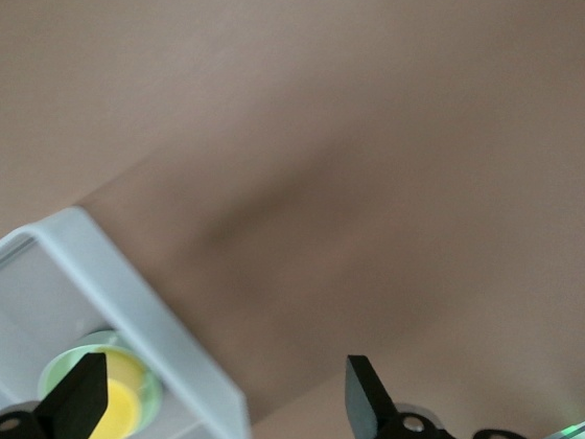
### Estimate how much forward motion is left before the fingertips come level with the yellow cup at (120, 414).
That'd be 8.4 inches.

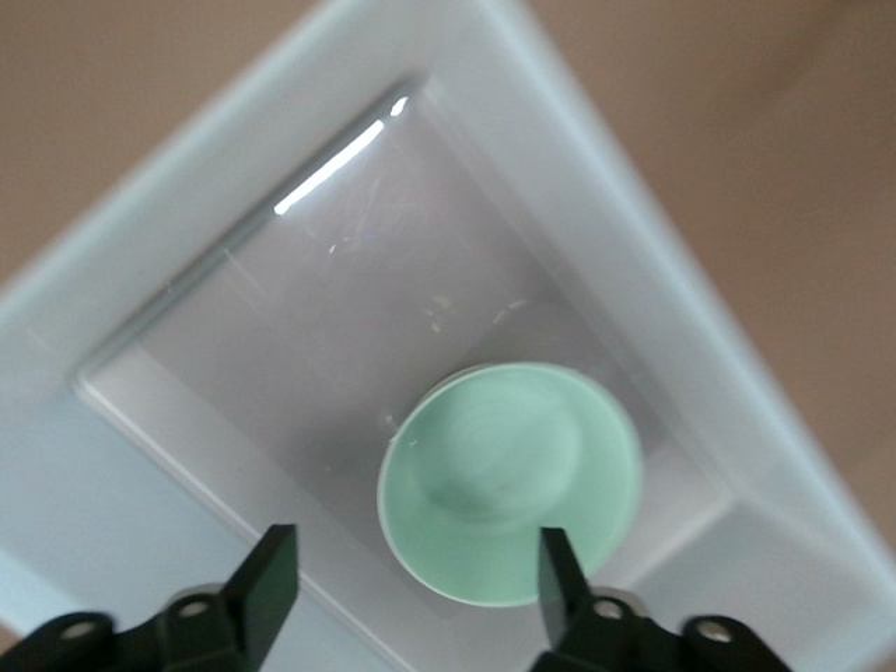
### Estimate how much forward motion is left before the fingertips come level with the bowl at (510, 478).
That'd be 4.8 inches.

